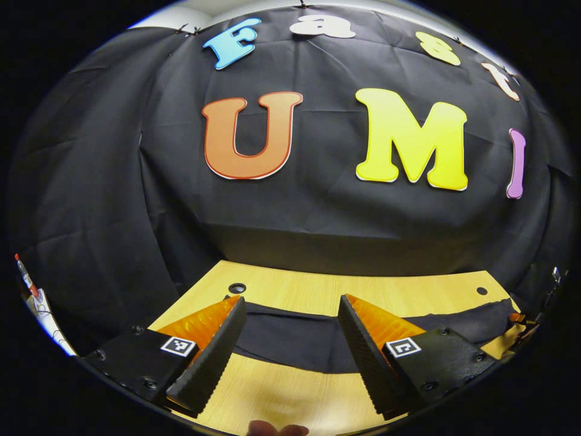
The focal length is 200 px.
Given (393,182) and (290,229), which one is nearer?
(393,182)

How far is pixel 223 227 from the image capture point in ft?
1.823

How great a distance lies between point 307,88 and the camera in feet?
1.286

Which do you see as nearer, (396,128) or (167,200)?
(396,128)

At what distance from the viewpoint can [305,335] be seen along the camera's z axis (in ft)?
1.094

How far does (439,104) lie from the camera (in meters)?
0.305

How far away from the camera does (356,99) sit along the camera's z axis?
1.202 feet

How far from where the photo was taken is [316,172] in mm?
449

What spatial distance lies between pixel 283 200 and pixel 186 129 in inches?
15.79

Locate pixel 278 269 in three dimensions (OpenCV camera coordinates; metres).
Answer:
(-0.041, 0.192, 0.611)

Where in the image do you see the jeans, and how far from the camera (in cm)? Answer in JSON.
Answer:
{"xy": [299, 339], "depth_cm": 32.3}

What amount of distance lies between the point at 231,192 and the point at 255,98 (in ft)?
1.017

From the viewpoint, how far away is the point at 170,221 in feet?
1.975

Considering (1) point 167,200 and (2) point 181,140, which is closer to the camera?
(2) point 181,140

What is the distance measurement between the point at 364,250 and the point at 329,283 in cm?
15.2

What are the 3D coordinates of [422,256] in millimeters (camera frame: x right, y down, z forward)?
(399, 132, 480)

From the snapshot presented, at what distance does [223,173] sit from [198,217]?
18.4cm

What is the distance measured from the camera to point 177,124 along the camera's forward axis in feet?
1.543
